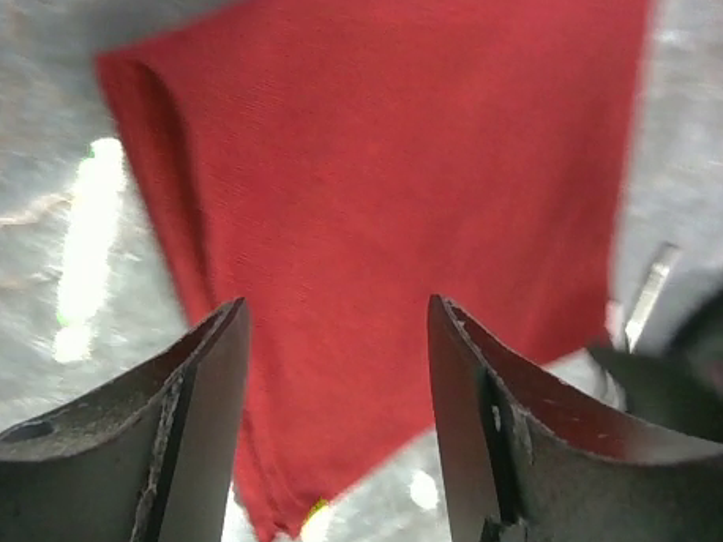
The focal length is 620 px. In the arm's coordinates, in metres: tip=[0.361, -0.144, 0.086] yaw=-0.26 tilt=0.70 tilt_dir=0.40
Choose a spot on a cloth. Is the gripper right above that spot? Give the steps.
Cloth: pixel (354, 146)
Going straight down, the gripper lands at: (207, 202)
Error right in the image ≈ 0.060 m
Error up in the image ≈ 0.008 m
Image right, in the arm's axes = (cos(yaw), sin(yaw)) = (cos(-0.26), sin(-0.26)) = (0.966, -0.257)
Image up, in the arm's axes = (-sin(yaw), cos(yaw)) = (0.257, 0.966)
Move = error right * image right + error up * image up = 0.060 * (0.966, -0.257) + 0.008 * (0.257, 0.966) = (0.060, -0.008) m
Goal = tip + move = (0.361, -0.144) + (0.060, -0.008) = (0.421, -0.152) m
Length of the move = sqrt(0.060^2 + (-0.008)^2) = 0.061 m
Lined up (within 0.02 m)? 0.061 >= 0.02, so no
